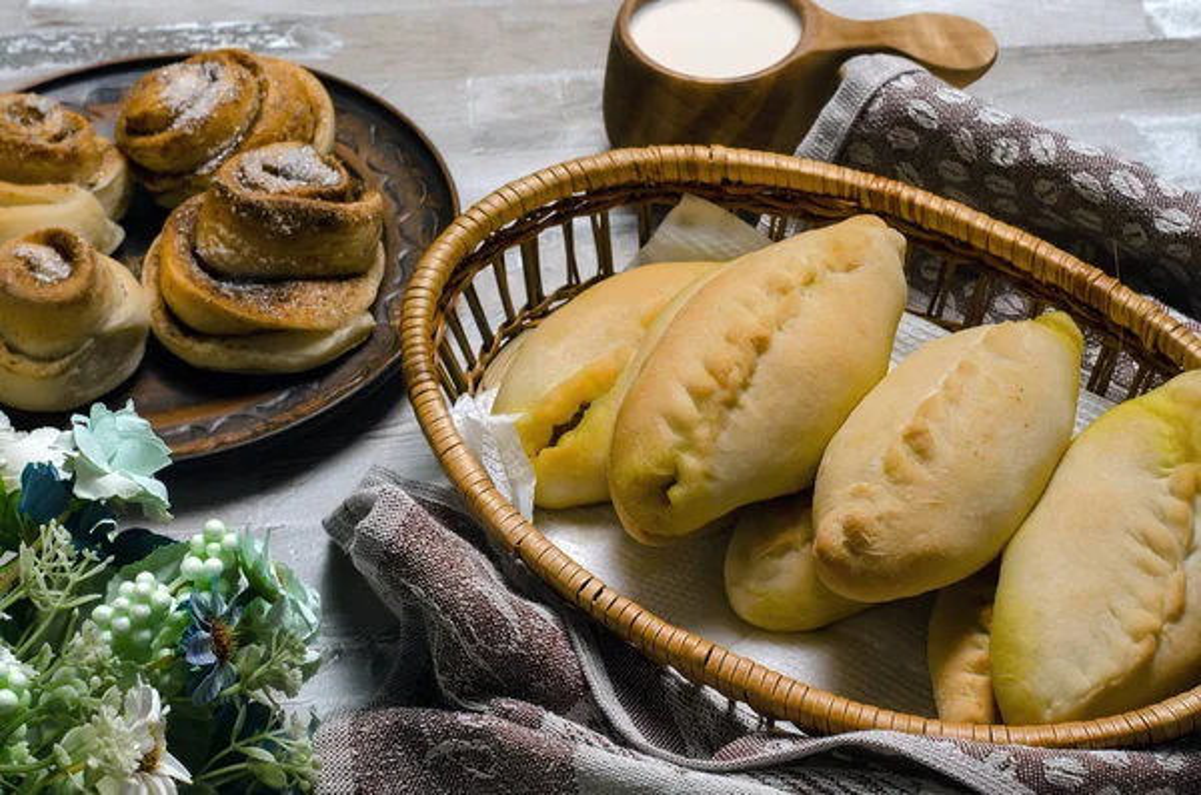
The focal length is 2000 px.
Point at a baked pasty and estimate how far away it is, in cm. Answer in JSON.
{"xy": [757, 377], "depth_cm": 62.2}
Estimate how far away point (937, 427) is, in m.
0.603
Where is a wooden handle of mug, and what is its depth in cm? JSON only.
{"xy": [919, 43], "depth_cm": 78.1}
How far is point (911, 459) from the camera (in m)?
0.599
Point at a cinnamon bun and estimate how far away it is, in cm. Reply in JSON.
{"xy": [269, 265], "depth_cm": 75.5}
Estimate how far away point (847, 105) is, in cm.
74.9
